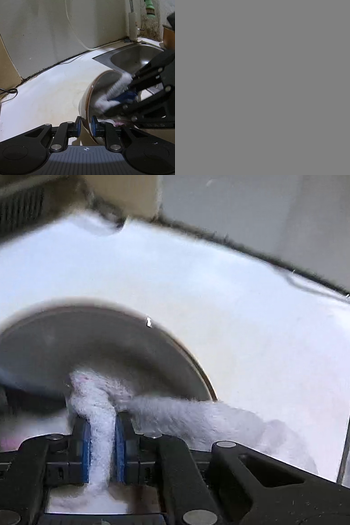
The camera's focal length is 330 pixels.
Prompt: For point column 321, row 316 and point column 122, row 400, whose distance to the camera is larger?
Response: That's point column 321, row 316.

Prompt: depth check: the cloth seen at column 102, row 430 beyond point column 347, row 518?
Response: yes

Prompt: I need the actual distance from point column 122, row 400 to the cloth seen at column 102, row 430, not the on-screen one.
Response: roughly 0.6 inches

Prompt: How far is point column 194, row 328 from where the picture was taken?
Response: About 11.9 inches.

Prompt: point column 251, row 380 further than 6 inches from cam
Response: yes

